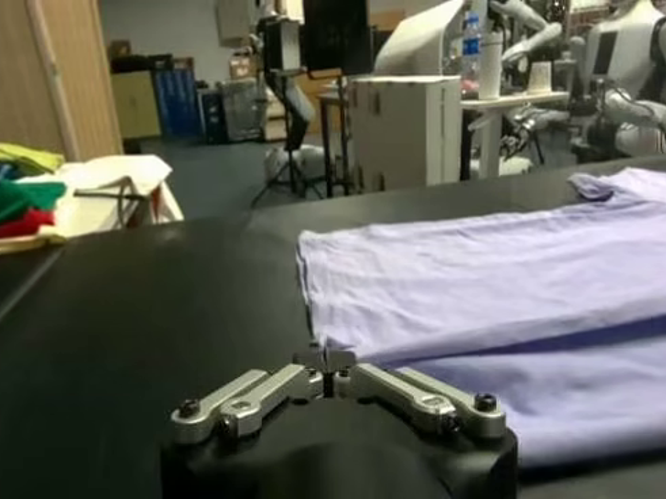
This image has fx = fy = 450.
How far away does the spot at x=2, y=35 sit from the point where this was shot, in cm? around 158.0 centimetres
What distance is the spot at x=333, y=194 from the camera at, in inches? around 135.5 inches
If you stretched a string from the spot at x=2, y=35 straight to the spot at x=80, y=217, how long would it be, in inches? around 60.1 inches
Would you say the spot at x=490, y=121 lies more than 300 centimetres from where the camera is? no
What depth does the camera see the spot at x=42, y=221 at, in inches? around 19.9 inches
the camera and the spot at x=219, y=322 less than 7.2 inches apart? no
